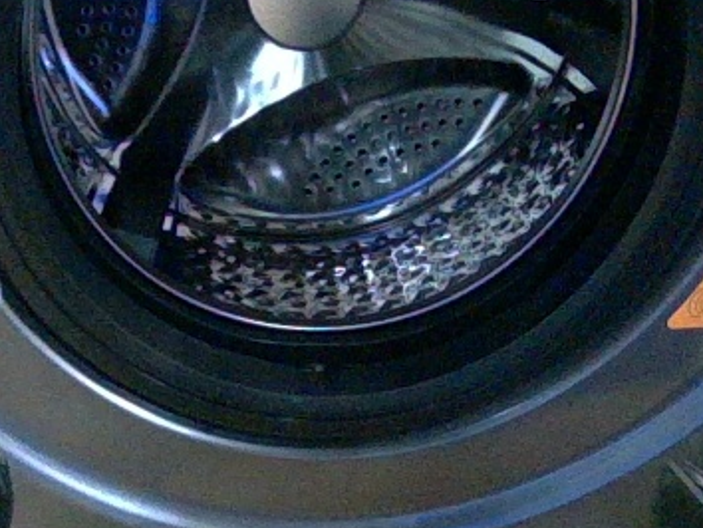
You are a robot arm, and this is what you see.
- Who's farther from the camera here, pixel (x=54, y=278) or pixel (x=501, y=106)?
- pixel (x=501, y=106)
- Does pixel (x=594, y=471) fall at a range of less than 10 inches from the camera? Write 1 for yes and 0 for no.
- 0
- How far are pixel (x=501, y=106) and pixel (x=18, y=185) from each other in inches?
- 18.0 inches
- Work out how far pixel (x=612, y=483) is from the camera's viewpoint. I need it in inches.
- 19.6 inches
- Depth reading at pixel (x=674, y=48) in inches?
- 15.4 inches
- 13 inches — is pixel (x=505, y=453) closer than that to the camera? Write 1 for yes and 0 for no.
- 0
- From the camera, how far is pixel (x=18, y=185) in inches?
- 15.5 inches
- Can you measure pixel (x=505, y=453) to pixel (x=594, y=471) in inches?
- 2.2 inches
